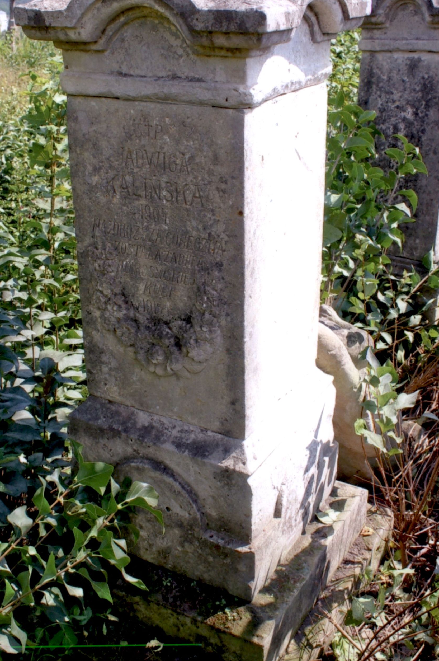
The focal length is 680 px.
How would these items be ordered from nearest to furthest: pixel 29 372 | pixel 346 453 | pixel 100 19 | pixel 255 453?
pixel 100 19 < pixel 255 453 < pixel 29 372 < pixel 346 453

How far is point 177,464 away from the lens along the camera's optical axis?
2115 millimetres

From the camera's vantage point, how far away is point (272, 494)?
2134 millimetres

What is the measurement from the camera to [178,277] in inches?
76.9

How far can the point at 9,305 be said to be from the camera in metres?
2.69

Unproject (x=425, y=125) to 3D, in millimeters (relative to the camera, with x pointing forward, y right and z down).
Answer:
(3670, 1118, -1113)

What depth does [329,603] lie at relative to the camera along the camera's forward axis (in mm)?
2323

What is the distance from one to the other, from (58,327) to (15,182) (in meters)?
1.93

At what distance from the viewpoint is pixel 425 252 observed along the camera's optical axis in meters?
3.86

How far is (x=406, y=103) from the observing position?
369 cm

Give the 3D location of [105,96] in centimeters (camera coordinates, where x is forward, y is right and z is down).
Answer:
(187, -32, -65)

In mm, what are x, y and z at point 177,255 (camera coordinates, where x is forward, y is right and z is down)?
(1927, -121, -213)

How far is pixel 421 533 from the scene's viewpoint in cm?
261

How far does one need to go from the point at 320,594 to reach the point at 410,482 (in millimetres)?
574

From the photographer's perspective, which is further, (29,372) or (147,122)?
(29,372)

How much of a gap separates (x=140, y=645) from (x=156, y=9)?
5.97 ft

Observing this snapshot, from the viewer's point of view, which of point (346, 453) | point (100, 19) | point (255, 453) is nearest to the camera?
point (100, 19)

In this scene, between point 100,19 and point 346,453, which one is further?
point 346,453

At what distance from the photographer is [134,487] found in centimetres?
201

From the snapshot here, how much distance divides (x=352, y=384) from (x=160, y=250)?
1149 mm

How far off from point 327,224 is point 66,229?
1188 millimetres

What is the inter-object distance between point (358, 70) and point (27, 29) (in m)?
3.97
